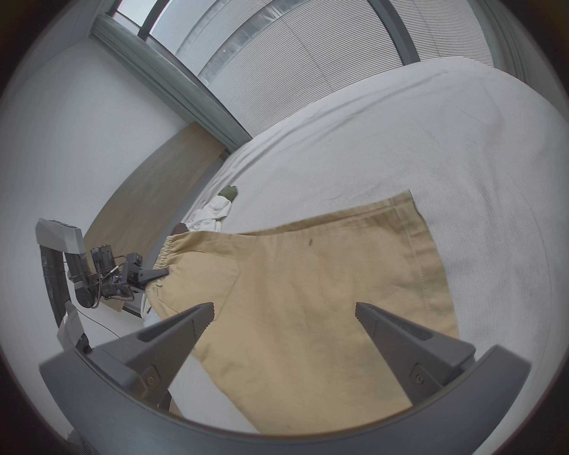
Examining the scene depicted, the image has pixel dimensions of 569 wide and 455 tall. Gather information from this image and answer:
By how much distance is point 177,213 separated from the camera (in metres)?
0.937

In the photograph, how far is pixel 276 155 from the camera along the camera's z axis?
502 mm

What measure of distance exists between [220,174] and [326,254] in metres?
1.045

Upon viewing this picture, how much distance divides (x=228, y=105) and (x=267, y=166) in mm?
1082

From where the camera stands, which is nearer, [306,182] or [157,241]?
[306,182]

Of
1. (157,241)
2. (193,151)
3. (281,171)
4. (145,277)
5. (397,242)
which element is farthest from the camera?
(193,151)

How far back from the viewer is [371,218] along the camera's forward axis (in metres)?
0.166

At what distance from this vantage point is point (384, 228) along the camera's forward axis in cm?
15.0

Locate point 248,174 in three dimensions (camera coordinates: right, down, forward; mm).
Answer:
(-133, -209, 565)

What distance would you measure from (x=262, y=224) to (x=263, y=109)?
1188 mm

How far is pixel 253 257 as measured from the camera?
261 mm

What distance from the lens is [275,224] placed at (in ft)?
0.941

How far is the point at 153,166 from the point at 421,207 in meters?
1.315

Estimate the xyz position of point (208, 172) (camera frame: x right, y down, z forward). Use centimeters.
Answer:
(-63.2, -47.5, 118.2)

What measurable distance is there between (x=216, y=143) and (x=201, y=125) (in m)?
0.229

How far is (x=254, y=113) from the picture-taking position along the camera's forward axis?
107.4cm

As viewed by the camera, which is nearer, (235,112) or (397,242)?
(397,242)

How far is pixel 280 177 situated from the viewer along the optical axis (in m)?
0.380

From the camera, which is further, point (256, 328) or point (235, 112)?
point (235, 112)

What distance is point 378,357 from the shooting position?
90 mm

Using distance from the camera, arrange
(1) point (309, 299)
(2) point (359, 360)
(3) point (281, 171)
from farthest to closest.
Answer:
(3) point (281, 171)
(1) point (309, 299)
(2) point (359, 360)

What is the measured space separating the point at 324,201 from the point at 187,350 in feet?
0.771

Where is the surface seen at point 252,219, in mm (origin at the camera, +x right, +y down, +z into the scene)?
(-73, -22, 352)
